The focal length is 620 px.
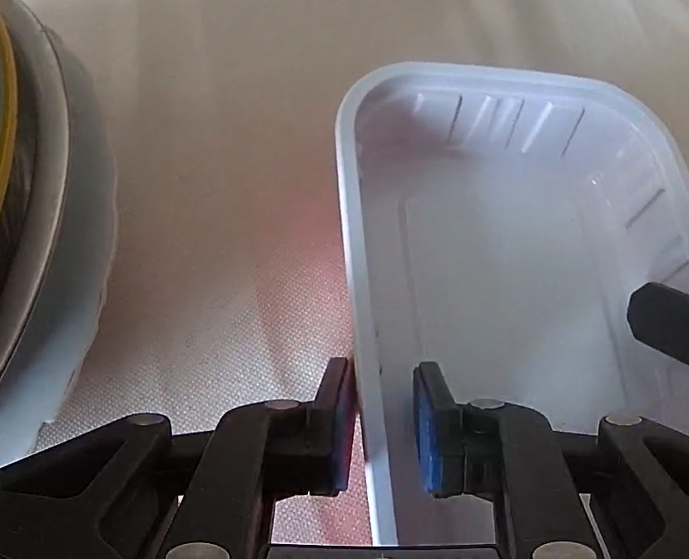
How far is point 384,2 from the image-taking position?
25.1 centimetres

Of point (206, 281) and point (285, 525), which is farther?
point (206, 281)

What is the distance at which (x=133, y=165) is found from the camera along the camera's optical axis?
0.20m

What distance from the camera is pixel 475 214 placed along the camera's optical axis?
20.1 centimetres

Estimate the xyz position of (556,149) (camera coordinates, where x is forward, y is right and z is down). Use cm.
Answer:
(20.2, 7.3, -4.4)

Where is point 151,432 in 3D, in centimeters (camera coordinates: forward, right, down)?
(9.1, -3.0, 2.4)

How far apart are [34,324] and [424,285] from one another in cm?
11.4

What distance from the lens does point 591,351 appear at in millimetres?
187

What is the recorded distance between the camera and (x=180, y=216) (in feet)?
0.63

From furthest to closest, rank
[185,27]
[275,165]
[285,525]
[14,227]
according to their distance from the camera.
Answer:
[185,27], [275,165], [285,525], [14,227]

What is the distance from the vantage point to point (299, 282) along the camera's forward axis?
0.621 ft

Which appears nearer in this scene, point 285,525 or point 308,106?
point 285,525

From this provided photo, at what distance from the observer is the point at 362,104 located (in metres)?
0.17

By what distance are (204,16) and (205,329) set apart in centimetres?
13.3

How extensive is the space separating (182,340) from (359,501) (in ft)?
0.22

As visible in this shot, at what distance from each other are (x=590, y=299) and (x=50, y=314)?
0.16 metres

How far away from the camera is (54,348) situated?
0.406 ft

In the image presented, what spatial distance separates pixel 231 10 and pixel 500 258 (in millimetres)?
147

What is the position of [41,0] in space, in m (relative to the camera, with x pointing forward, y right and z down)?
(0.226, -0.133, -0.117)

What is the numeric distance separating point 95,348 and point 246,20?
0.473 feet

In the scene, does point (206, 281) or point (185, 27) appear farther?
point (185, 27)

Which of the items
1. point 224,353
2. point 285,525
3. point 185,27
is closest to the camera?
point 285,525

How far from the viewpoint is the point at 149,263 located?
0.18m
